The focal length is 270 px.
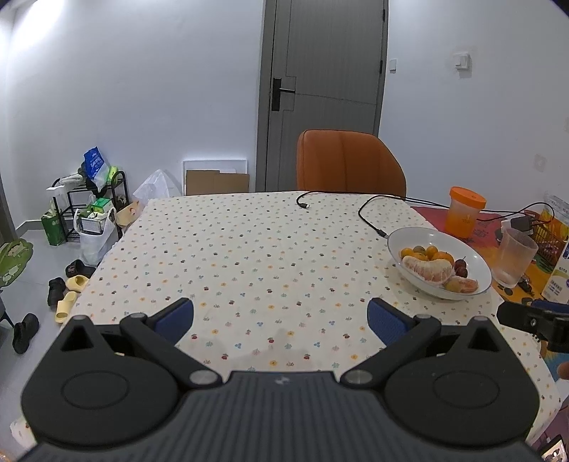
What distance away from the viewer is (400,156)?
1517mm

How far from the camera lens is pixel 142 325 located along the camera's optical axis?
83 mm

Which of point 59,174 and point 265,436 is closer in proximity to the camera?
point 265,436

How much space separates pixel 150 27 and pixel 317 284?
6.274 feet

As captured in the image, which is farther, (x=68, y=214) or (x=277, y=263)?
(x=68, y=214)

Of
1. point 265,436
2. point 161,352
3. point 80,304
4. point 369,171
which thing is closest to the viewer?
point 265,436

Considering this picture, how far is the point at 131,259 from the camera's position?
396 millimetres

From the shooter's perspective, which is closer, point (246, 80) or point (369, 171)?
point (369, 171)

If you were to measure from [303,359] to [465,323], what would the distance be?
0.810ft

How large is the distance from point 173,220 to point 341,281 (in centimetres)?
35.9

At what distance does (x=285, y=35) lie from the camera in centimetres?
136.2

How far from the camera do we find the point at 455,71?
884 millimetres

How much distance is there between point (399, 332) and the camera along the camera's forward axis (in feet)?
0.329

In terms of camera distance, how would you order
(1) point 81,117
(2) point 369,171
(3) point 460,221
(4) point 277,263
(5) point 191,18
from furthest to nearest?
(1) point 81,117 > (5) point 191,18 > (2) point 369,171 > (3) point 460,221 > (4) point 277,263

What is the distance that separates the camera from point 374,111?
1687 mm

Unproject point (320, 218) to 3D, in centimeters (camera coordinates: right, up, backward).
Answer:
(8.1, 4.1, -56.6)

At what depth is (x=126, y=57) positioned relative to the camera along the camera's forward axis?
49.28 inches

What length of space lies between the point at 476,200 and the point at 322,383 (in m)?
0.636

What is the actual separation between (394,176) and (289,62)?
114.8cm

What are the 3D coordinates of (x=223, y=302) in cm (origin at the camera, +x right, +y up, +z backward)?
(-7.7, -8.5, -33.5)

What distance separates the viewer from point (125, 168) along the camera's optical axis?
1.640 metres

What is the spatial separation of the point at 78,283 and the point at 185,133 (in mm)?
1207

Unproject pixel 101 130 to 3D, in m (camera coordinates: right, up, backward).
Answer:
(-1.305, 0.769, -1.466)
